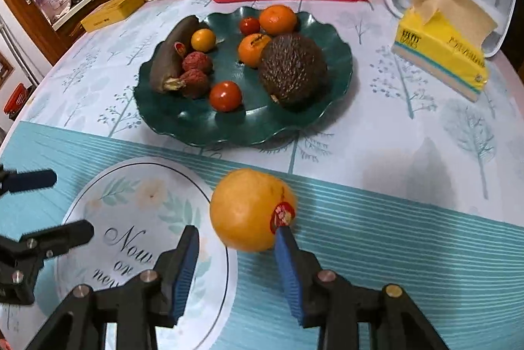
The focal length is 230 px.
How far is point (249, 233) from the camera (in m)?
0.126
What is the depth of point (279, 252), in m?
0.106
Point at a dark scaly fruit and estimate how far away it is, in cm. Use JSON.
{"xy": [293, 66], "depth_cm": 16.2}
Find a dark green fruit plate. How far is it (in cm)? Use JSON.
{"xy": [190, 121], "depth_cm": 21.6}
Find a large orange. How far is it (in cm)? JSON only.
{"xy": [251, 203], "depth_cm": 12.6}
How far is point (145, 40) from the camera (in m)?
0.346
